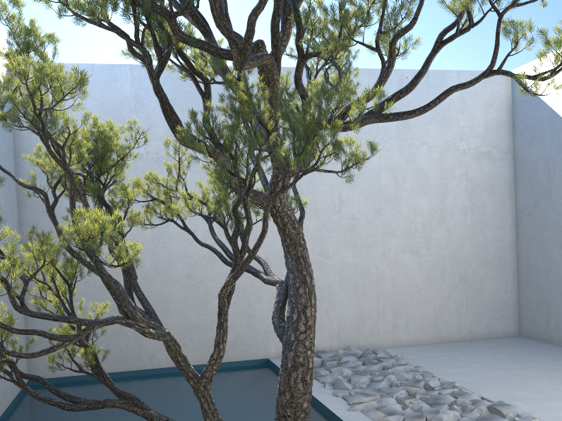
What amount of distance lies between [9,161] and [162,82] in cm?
150

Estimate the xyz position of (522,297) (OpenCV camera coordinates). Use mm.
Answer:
(2498, 907, 6425)

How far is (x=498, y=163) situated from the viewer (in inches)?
257

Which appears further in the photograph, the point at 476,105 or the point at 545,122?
the point at 476,105

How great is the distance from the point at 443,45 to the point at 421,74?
13cm

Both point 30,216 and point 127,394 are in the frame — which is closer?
point 127,394

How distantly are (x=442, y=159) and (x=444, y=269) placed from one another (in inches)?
43.8

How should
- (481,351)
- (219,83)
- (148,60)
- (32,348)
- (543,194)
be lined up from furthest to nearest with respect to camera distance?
(543,194) > (481,351) > (32,348) > (219,83) > (148,60)

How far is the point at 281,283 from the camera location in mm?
3106

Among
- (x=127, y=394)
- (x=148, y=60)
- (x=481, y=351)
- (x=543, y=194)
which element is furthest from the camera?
(x=543, y=194)

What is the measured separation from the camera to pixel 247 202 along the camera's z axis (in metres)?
2.44

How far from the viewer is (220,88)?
19.3ft

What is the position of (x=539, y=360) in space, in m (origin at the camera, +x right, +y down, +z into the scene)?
(2.18, 1.27, 5.20)

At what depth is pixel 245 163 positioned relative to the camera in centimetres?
239

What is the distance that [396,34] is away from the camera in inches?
84.9

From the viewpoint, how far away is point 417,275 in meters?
6.25

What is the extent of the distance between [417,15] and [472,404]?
2.76 meters

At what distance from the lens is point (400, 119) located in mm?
2387

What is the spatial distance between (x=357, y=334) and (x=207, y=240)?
5.70 feet

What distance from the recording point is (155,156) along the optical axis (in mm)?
5716

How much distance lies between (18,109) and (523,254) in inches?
217

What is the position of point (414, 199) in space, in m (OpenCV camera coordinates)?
(1.33, -0.11, 6.28)

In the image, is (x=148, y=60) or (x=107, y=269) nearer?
(x=148, y=60)
